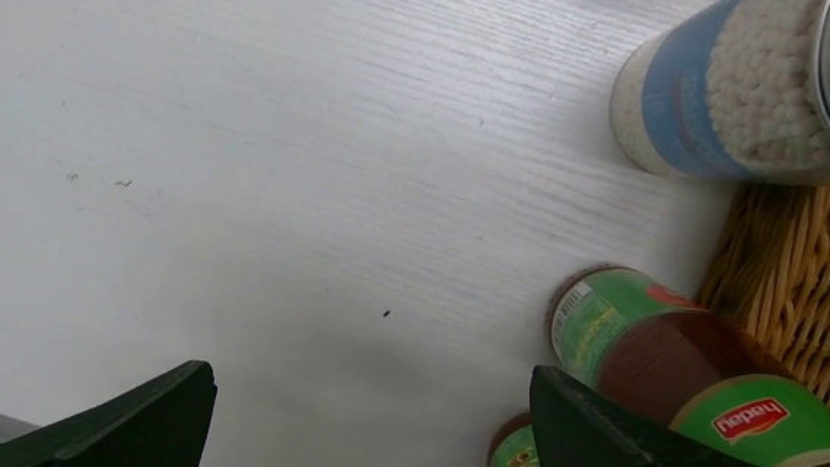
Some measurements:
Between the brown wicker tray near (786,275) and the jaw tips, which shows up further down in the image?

In the image, the jaw tips appear further down.

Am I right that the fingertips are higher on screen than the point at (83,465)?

Yes.

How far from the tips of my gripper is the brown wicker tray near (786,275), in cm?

Around 15cm to the brown wicker tray near (786,275).

